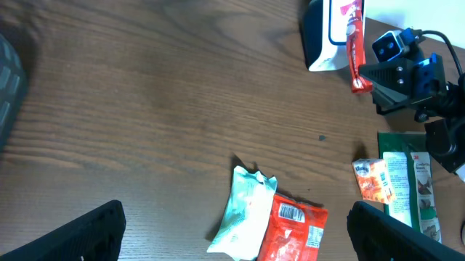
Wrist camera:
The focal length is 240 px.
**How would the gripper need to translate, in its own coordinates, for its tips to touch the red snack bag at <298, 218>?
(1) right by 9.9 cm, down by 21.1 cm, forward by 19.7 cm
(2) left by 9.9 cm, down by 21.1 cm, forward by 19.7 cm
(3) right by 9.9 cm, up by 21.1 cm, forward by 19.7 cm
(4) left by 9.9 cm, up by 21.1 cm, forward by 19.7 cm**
1

